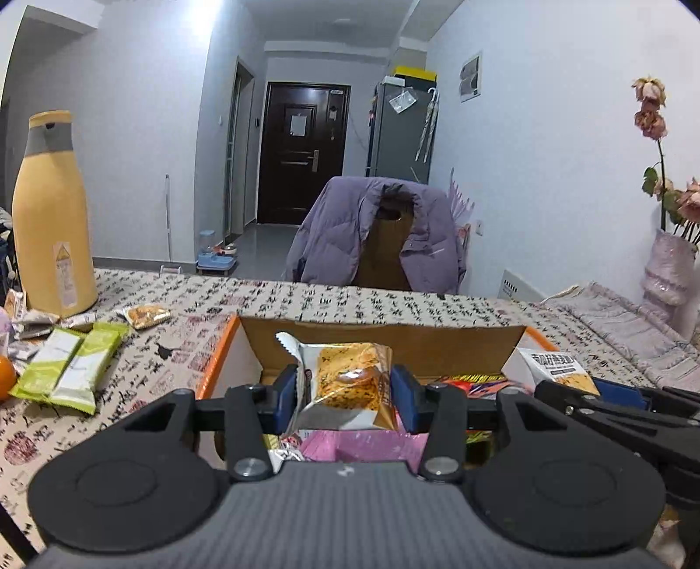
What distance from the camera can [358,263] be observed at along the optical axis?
1.127 meters

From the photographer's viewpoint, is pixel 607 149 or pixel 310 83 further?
pixel 310 83

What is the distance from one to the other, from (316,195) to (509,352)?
4461 millimetres

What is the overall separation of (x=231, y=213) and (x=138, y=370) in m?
3.586

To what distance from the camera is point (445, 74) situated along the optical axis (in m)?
2.327

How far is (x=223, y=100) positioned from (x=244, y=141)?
0.937m

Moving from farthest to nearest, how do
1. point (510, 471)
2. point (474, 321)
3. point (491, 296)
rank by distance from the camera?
point (491, 296) → point (474, 321) → point (510, 471)

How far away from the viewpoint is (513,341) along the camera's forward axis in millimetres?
349

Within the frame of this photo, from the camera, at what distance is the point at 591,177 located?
0.856 metres

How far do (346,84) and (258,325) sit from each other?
15.270 ft

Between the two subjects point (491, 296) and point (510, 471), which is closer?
point (510, 471)

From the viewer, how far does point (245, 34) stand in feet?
8.633

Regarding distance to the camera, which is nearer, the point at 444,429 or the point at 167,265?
the point at 444,429

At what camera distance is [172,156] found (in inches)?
86.95

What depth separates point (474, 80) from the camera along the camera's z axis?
173.9 centimetres

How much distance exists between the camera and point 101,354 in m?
0.281

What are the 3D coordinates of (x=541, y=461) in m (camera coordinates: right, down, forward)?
(0.042, 0.036, 0.054)

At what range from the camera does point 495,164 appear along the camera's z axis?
159.1cm

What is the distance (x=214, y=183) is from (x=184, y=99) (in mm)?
936

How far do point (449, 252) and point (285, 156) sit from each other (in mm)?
3834

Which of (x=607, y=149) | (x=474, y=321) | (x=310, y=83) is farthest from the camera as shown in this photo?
(x=310, y=83)

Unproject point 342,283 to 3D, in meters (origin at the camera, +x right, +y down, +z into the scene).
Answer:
(-0.016, -0.027, 1.125)

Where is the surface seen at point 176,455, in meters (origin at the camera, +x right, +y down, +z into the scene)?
(-0.037, 0.035, 0.057)
